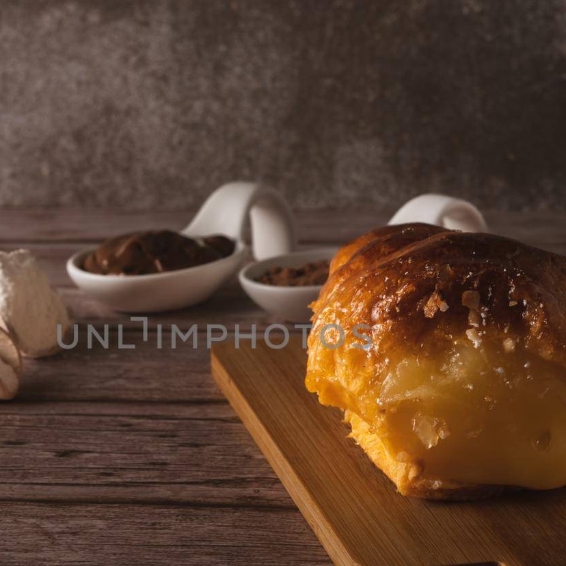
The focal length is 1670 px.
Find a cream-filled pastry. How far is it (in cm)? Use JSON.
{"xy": [480, 362], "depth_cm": 44.5}
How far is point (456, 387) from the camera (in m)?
0.445
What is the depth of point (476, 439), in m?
0.445
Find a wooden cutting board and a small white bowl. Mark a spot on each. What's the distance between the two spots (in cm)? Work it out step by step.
Wooden cutting board: at (505, 536), depth ≈ 43.7 cm
Small white bowl: at (206, 276), depth ≈ 68.1 cm
Gap across the image ≈ 11.0 cm
Depth gap = 68.1 − 43.7 = 24.4 cm
Distance = √(gap across the image² + depth gap²) = √(11.0² + 24.4²) = 26.8 cm
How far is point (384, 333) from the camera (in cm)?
45.4
